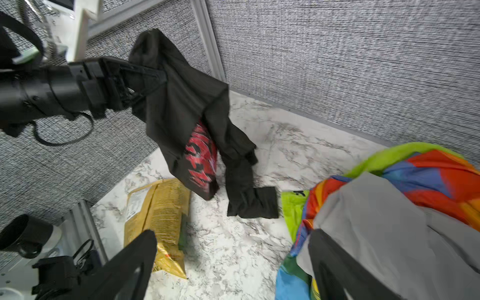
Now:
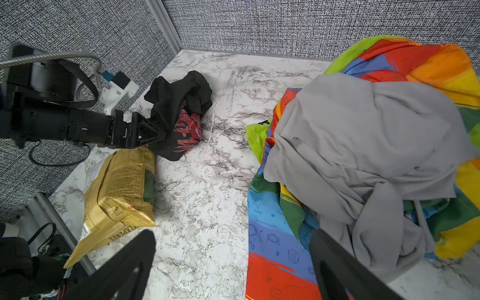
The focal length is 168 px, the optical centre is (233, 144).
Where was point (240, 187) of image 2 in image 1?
[268, 257]
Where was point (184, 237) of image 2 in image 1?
[208, 294]
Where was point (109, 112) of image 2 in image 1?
moved
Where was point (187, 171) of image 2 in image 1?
[218, 222]
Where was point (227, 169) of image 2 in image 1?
[257, 232]
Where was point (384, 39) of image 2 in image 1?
[439, 150]
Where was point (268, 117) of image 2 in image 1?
[304, 187]
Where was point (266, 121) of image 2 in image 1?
[302, 192]
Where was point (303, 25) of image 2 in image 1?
[350, 101]
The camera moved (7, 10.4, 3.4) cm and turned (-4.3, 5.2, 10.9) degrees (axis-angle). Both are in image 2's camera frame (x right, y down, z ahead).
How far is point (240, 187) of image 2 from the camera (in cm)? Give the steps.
Same point in image 1: (268, 257)
Lens distortion: small, but non-square pixels can throw off triangulation
Estimated depth ≈ 36.7 cm
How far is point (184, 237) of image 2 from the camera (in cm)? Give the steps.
Same point in image 1: (208, 294)
Lens distortion: small, but non-square pixels can throw off triangulation
Estimated depth ≈ 34.7 cm
